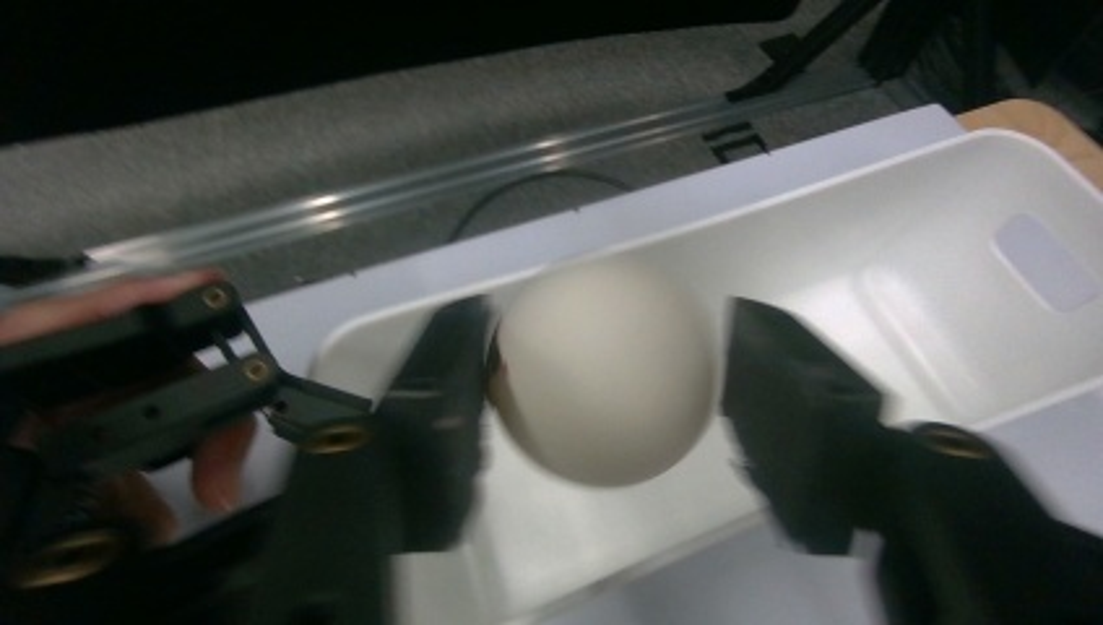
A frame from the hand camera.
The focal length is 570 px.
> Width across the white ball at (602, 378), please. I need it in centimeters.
3.6 centimeters
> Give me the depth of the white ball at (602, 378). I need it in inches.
3.4 inches
